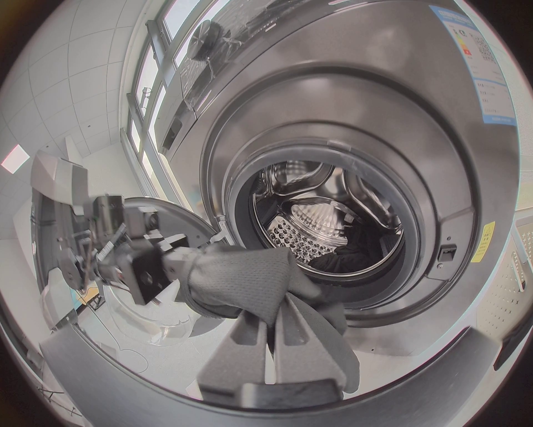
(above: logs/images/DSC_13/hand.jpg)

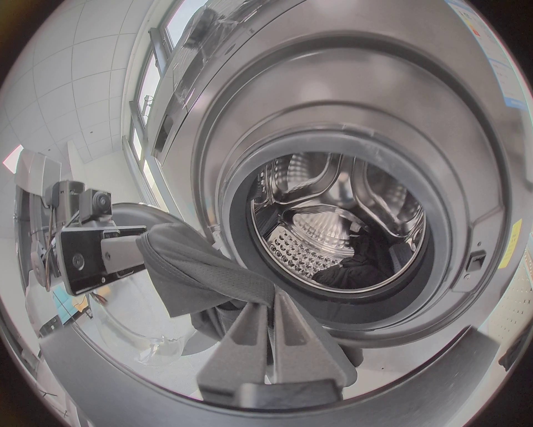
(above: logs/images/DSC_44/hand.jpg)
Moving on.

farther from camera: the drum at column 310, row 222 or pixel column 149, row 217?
The drum at column 310, row 222.
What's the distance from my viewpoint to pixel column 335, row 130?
Approximately 9.4 centimetres.
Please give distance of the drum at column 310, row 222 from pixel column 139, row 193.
Approximately 375.3 centimetres.
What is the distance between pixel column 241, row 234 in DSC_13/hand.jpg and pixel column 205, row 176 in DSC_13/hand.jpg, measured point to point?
Approximately 13.9 centimetres.
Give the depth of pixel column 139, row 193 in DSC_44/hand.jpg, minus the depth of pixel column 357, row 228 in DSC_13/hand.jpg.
219.3 centimetres.
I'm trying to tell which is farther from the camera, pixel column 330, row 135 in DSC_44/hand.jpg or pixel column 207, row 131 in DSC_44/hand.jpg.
Pixel column 207, row 131 in DSC_44/hand.jpg.
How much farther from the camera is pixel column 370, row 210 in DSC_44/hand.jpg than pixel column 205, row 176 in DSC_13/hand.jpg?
9.4 centimetres.
